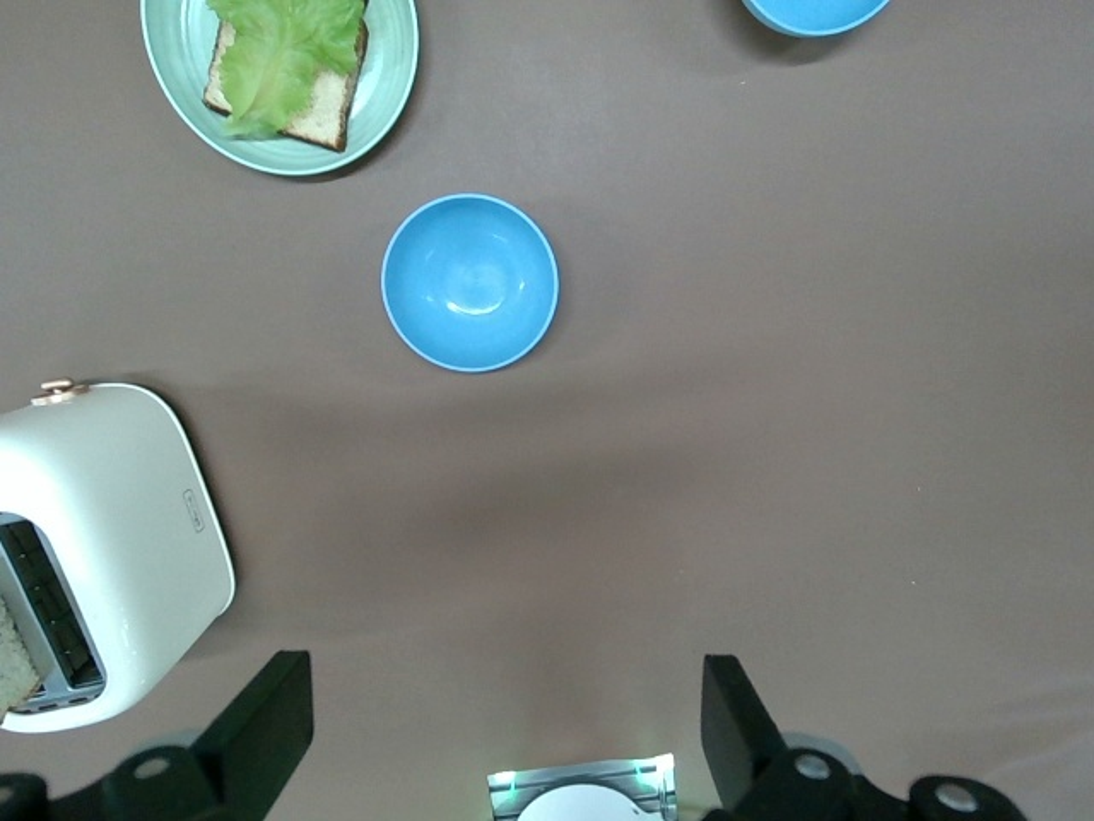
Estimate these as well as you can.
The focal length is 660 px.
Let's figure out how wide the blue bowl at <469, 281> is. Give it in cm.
About 13.7 centimeters, judging by the image.
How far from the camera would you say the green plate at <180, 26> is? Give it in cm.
The depth is 49.1 centimeters.
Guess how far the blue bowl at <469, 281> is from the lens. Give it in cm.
I'd estimate 54.9 centimeters.
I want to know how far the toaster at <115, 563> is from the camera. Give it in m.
0.462 meters, roughly.
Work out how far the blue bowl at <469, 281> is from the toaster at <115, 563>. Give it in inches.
I get 13.1 inches.
